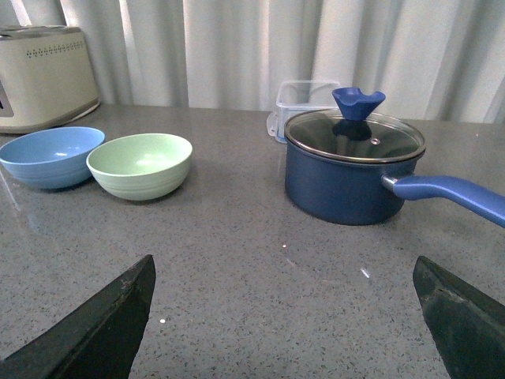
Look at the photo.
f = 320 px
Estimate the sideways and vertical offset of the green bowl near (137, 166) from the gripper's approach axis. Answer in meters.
0.184m left and 0.133m down
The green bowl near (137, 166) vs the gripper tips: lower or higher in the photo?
higher
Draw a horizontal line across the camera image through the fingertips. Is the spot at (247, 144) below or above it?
above
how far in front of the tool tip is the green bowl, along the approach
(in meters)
0.356m
